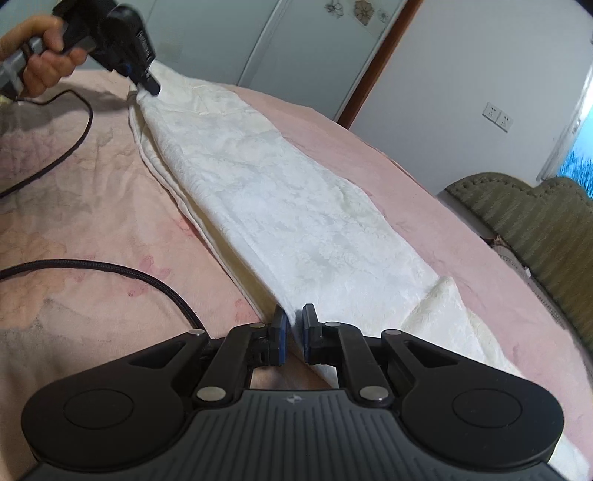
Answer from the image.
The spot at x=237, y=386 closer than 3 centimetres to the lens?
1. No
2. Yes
1.
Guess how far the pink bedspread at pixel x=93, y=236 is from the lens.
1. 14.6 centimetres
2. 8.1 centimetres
1.
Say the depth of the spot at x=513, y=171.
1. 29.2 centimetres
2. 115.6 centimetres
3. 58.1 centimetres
2.
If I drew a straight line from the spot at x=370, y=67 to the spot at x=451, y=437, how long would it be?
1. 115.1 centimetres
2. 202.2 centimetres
2.
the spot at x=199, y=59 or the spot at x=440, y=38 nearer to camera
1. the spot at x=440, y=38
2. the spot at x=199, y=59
2.
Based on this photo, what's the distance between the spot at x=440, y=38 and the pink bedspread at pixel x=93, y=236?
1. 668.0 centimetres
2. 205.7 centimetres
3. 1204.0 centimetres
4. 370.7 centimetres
2.
